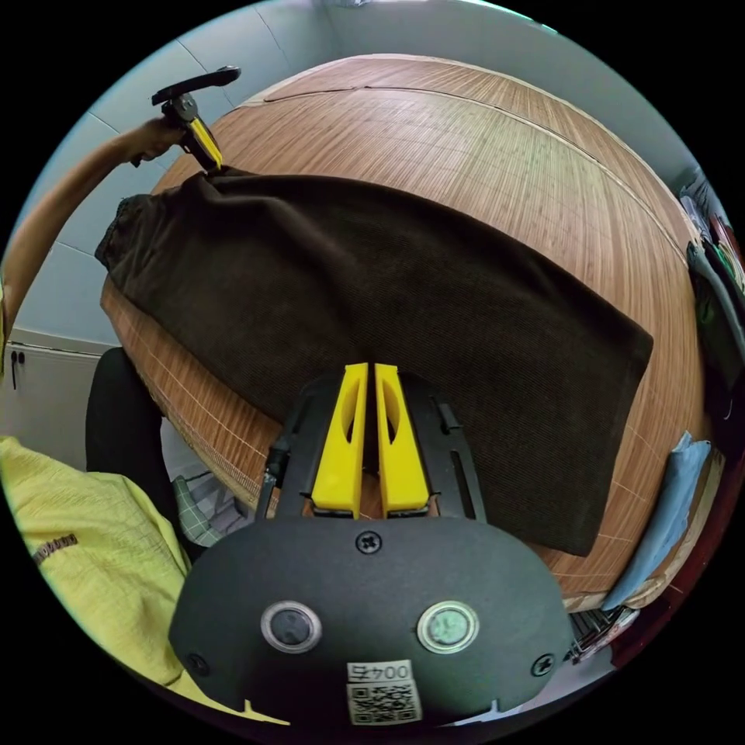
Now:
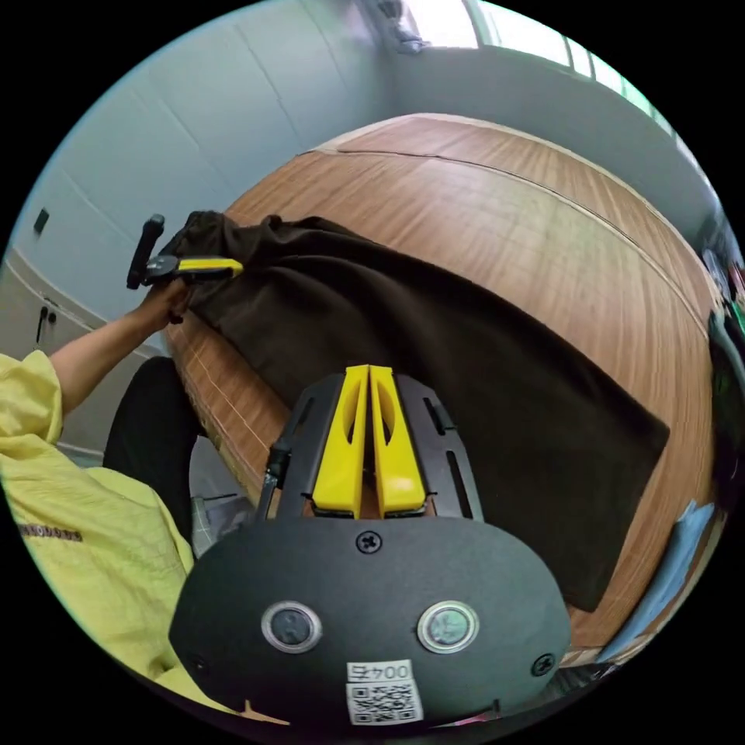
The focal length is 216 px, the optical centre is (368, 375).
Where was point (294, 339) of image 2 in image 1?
[209, 285]
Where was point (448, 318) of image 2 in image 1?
[358, 225]
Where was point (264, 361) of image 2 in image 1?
[186, 315]
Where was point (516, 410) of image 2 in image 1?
[447, 313]
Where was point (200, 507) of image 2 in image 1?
[183, 488]
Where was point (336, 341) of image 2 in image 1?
[244, 275]
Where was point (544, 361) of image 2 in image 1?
[480, 257]
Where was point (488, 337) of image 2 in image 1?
[406, 237]
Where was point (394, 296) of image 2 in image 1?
[300, 216]
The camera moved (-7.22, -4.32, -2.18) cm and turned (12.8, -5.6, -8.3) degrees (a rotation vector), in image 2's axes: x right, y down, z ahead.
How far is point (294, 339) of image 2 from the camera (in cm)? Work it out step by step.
Same point in image 1: (209, 285)
Lens distortion: too large to triangulate
Depth ≈ 30.4 cm
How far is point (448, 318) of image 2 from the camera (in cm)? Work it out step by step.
Same point in image 1: (358, 225)
Lens distortion: too large to triangulate
Depth ≈ 26.6 cm
